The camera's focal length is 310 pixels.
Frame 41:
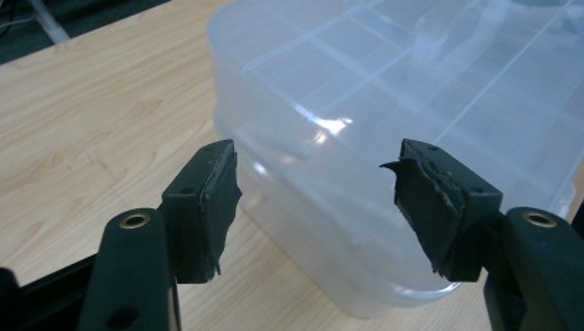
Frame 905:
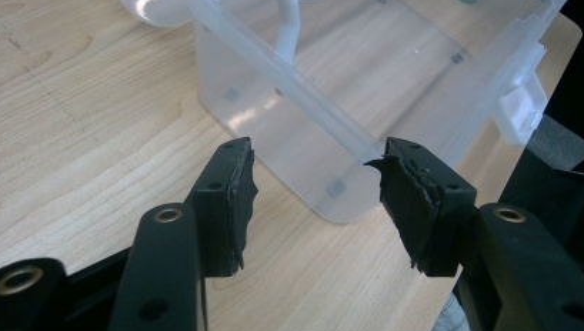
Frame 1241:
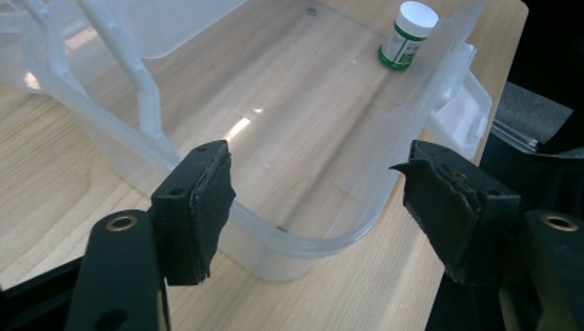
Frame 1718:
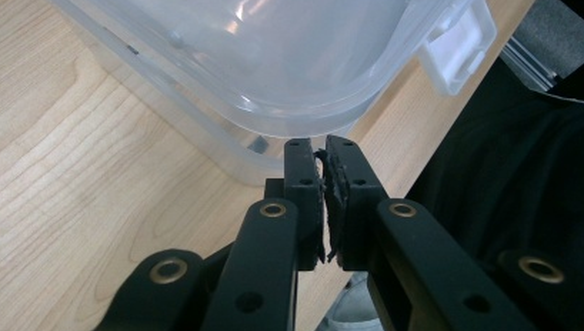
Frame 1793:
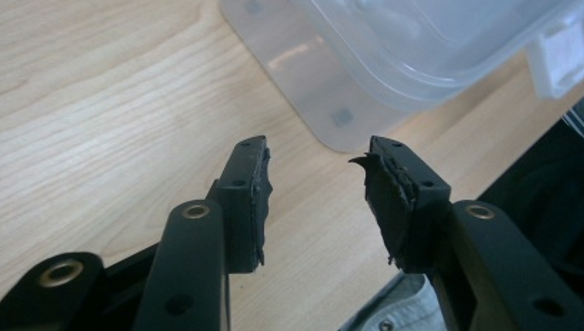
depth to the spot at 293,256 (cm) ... 21.1
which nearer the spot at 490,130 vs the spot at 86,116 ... spot at 86,116
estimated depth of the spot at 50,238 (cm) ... 18.8
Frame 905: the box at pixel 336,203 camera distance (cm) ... 23.1
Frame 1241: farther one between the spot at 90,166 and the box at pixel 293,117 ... box at pixel 293,117
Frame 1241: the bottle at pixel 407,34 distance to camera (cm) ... 30.0
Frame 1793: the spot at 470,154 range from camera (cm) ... 26.0
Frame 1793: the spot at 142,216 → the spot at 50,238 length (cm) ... 5.3
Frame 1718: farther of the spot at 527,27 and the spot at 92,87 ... spot at 527,27
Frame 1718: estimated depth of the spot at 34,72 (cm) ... 21.9
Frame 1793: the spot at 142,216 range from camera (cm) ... 20.1
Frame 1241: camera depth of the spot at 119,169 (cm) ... 21.4
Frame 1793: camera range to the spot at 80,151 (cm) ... 20.5
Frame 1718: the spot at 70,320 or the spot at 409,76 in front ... spot at 70,320
